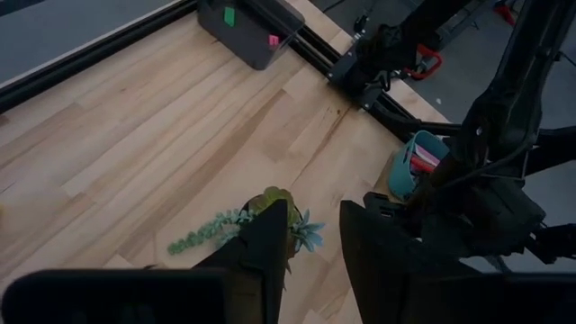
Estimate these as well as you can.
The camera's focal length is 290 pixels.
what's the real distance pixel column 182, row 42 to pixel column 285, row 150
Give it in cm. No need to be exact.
30 cm
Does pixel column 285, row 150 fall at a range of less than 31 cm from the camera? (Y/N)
N
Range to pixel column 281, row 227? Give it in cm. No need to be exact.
8 cm
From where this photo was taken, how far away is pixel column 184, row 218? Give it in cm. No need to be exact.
44 cm
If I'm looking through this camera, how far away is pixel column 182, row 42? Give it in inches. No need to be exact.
22 in
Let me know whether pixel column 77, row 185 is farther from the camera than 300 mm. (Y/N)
Y
